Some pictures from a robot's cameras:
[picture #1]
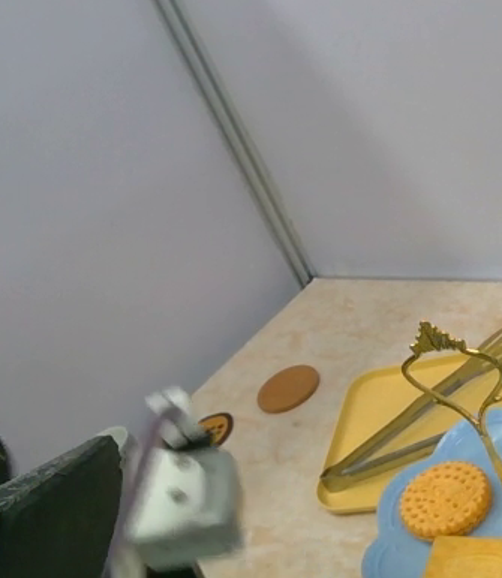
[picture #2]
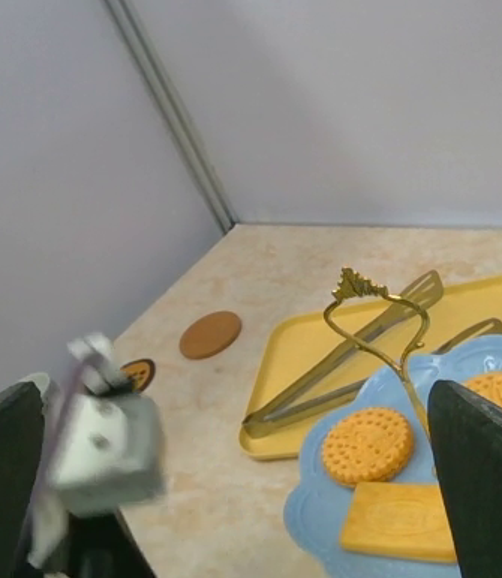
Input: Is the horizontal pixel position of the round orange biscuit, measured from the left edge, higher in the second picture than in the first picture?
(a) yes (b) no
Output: b
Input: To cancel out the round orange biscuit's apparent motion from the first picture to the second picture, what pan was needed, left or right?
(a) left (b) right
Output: a
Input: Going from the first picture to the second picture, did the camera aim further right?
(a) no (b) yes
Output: b
